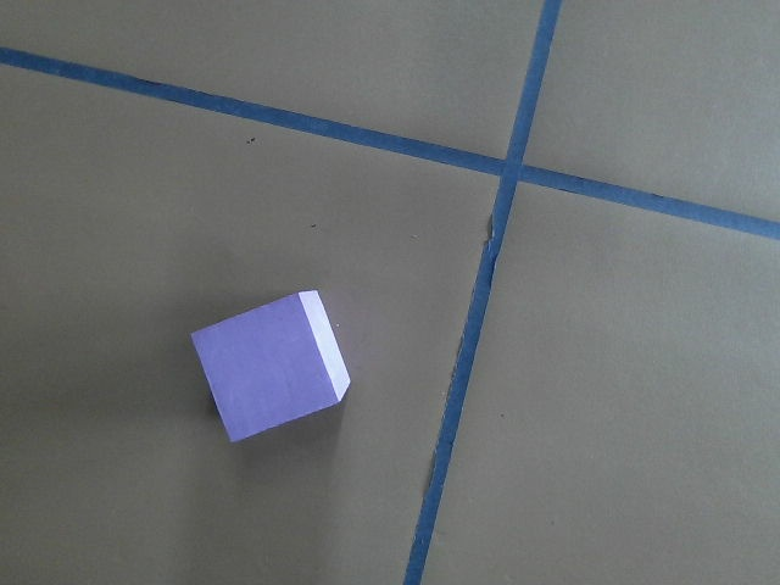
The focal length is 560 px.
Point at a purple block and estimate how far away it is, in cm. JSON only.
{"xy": [269, 380], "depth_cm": 28.4}
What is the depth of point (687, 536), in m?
0.341
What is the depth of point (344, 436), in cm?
34.6
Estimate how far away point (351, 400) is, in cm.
34.5
